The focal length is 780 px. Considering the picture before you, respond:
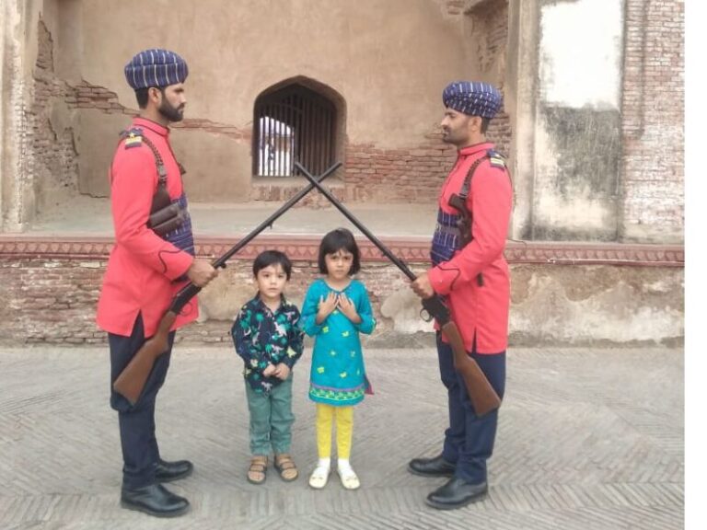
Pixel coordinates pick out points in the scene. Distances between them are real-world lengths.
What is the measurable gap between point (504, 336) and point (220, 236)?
12.2 feet

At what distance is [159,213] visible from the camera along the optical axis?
3.40 meters

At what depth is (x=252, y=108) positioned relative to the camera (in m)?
10.3

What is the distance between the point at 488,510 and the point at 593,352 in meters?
3.44

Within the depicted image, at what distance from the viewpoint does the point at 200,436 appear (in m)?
4.56

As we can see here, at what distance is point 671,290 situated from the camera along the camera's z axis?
691 centimetres

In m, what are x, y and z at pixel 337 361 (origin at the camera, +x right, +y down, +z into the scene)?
(-0.08, 0.46, 3.75)

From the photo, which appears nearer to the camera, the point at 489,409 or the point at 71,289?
the point at 489,409

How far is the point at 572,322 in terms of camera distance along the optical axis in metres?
6.86

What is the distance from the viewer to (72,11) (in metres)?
9.54

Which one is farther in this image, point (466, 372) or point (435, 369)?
point (435, 369)

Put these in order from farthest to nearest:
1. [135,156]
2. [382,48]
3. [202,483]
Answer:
1. [382,48]
2. [202,483]
3. [135,156]

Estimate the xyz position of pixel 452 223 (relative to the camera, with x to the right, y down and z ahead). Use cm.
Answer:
(46, -20, 363)

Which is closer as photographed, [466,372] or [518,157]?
[466,372]

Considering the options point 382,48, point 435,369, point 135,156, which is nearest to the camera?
point 135,156

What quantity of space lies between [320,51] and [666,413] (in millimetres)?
6934

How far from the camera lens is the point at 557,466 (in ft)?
13.9

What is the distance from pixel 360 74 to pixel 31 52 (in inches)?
181

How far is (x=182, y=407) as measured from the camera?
16.7 feet

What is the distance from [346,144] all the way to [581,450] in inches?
267

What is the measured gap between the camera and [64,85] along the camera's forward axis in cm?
921

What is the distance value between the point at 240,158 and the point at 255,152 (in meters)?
1.33

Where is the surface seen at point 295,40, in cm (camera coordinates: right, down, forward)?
(-78, -298, 1032)
